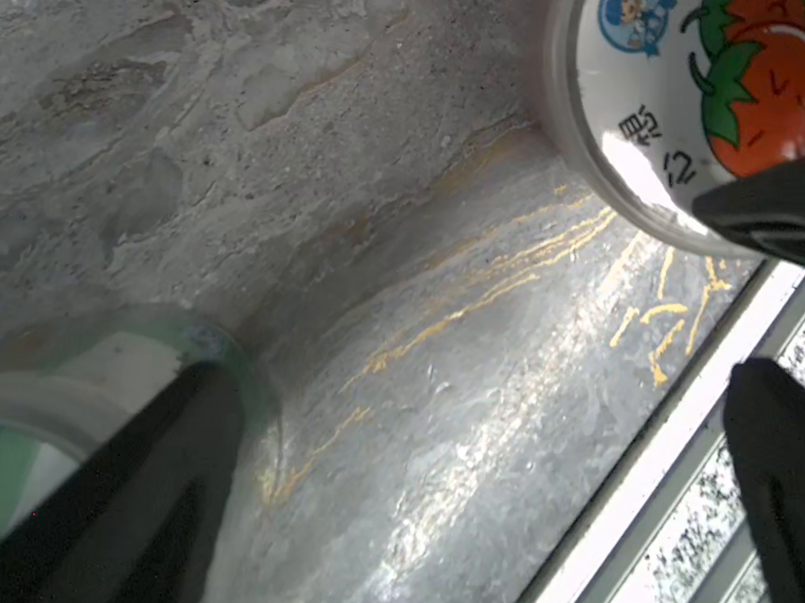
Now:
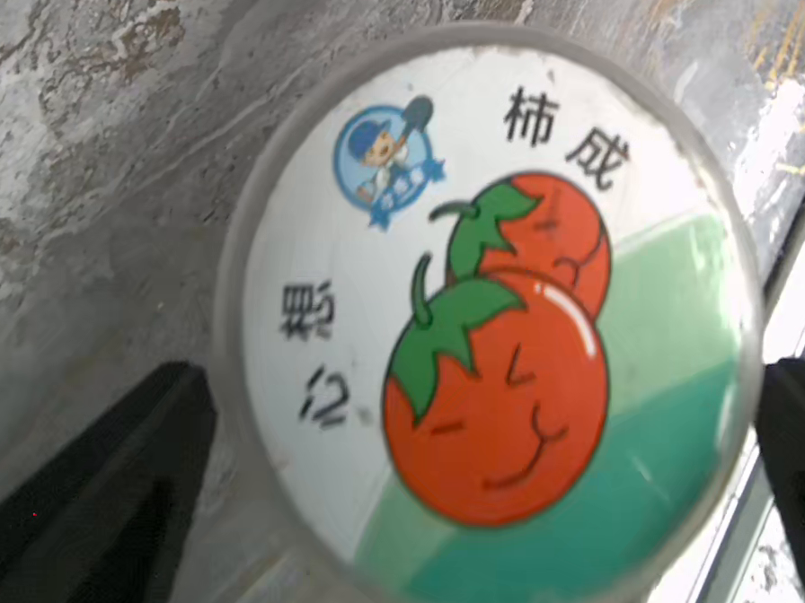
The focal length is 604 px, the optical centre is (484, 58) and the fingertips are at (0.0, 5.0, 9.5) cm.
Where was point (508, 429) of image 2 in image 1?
[789, 117]
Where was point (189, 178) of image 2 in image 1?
out of view
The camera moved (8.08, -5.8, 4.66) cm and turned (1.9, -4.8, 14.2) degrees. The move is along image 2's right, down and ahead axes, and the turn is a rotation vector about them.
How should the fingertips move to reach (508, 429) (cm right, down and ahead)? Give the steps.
In image 1: (789, 117)
Lens distortion: small
With the camera's turn undone = (789, 117) rotated by (-1.9, 4.8, -14.2) degrees = (864, 53)
Parallax in y = 53 − 429 = -376 px
Pixels from centre = 53 − 58 = -5 px
Depth = (focal length × move down − pixels from centre × move ahead) ÷ parallax = (604 × (-5.8) − (-5) × 4.66) ÷ (-376) = (-3503.2 − (-23.3)) ÷ (-376) = -3479.9 ÷ (-376) = 9.3 cm
Right of the camera ≈ 0.4 cm
Down from the camera ≈ 5.4 cm
From the fingertips = (right, down, depth) − fingertips = (0.4, 5.4, 9.3) − (0.0, 5.0, 9.5) = (0.4, 0.4, -0.2) cm
Between the fingers? yes
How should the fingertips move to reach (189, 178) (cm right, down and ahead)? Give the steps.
In image 1: out of view, so can't triangulate
Estimated depth ≈ 18.0 cm
Right of the camera ≈ -8.8 cm
Down from the camera ≈ 3.4 cm
From the fingertips = (right, down, depth) − fingertips = (-8.8, 3.4, 18.0) − (0.0, 5.0, 9.5) = (-8.8, -1.6, 8.5) cm
Between the fingers? no
